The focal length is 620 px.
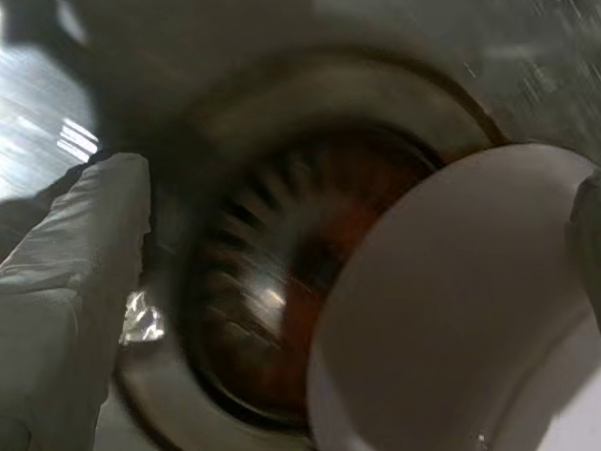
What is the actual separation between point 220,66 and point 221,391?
0.268ft

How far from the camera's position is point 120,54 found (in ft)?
0.419

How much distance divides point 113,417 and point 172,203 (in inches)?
2.18

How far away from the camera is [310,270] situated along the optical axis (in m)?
0.163

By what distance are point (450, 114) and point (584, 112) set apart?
0.046 metres

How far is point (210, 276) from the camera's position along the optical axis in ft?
0.498

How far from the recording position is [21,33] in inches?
4.66

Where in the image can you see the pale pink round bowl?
(453, 356)

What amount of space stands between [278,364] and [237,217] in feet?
0.140

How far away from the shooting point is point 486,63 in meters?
0.163

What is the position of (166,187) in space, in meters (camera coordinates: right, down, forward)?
(-0.031, -0.009, 0.141)

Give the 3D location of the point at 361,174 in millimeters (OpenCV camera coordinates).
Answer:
(16, -14, 162)

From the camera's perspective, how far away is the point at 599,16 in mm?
172

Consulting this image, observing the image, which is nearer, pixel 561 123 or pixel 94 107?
pixel 94 107

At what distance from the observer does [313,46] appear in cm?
14.4

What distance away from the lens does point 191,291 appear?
15.1cm
